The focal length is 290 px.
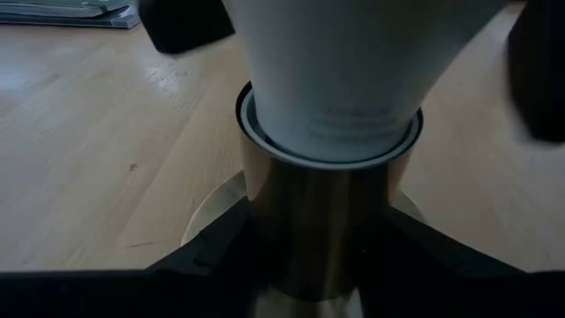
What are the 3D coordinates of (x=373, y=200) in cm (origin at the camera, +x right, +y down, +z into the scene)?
(2.1, 0.9, 6.8)

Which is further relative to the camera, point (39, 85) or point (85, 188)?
point (39, 85)

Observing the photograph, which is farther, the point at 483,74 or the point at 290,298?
the point at 483,74

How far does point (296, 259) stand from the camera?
0.082m

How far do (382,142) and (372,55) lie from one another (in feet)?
0.069

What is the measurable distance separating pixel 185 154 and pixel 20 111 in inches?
5.00

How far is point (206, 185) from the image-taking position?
140mm

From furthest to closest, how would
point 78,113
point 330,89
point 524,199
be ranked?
1. point 78,113
2. point 524,199
3. point 330,89

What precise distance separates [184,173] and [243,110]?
0.089 m

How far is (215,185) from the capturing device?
0.140 metres

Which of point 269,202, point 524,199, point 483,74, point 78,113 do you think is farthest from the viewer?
point 483,74

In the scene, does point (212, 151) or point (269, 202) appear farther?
point (212, 151)

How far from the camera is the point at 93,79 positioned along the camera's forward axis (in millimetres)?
221

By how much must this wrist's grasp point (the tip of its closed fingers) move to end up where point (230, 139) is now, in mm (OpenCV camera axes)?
(-41, -32, 56)

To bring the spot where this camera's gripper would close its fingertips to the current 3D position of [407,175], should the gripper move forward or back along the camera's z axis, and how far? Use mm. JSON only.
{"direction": "forward", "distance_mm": 35}

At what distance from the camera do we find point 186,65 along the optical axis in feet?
0.777

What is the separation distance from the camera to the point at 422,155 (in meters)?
0.155

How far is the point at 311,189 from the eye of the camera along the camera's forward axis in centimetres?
6.3

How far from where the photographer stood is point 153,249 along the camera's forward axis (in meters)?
0.114

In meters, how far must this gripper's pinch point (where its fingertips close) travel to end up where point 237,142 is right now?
0.072

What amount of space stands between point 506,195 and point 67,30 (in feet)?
1.318

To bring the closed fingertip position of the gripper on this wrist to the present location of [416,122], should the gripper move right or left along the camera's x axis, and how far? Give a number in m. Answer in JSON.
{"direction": "right", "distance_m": 0.021}

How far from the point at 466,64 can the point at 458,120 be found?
0.086 meters

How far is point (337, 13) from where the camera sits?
0.041 m

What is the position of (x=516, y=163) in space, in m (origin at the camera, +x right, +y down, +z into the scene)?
(0.123, 0.001, 0.150)

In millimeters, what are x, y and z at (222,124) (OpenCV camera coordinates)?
(-38, -23, 177)

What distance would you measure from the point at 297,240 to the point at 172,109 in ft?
0.485
